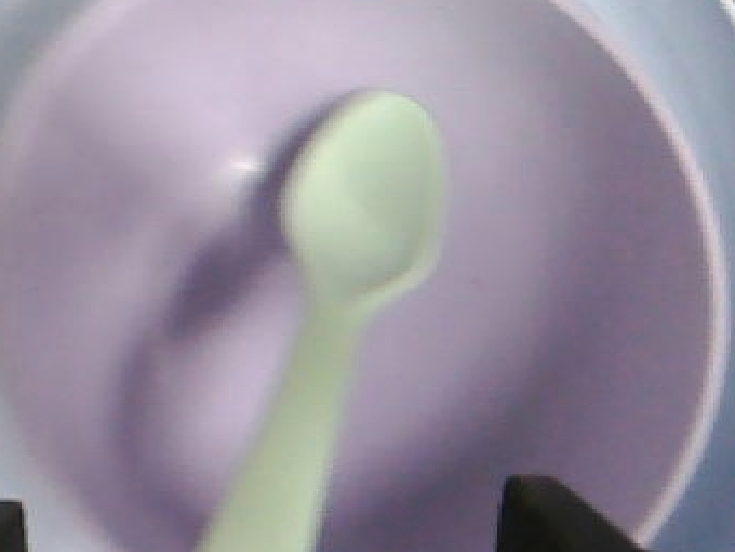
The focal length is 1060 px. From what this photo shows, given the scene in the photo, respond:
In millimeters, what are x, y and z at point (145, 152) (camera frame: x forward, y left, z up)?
(215, 45, 25)

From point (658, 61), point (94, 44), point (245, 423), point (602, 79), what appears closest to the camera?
point (94, 44)

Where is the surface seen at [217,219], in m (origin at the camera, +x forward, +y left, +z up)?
(0.234, 0.033, 0.013)

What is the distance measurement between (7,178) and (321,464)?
7.5cm

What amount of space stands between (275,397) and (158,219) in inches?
2.15

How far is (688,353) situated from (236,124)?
0.329ft

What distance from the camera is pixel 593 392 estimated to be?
0.217m

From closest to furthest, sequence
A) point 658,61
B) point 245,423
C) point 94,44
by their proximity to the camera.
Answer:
point 94,44
point 245,423
point 658,61

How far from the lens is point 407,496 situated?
0.229 metres

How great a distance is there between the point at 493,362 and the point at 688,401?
1.87 inches

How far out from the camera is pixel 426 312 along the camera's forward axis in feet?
0.792

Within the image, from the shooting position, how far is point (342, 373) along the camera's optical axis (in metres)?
0.204

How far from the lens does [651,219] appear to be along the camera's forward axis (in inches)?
8.30

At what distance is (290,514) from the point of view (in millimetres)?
185

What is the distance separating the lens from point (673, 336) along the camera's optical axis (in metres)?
0.206

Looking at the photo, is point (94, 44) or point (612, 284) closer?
point (94, 44)

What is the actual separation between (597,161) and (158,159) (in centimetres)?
8.9

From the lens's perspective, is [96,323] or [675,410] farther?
[96,323]

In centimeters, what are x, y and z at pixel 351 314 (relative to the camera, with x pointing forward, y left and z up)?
(21.2, 0.3, -0.8)

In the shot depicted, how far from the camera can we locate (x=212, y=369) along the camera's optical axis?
0.234m

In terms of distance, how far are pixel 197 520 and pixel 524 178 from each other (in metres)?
0.099

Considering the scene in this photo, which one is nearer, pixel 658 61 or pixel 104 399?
pixel 104 399

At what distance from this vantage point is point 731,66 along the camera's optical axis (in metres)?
0.253
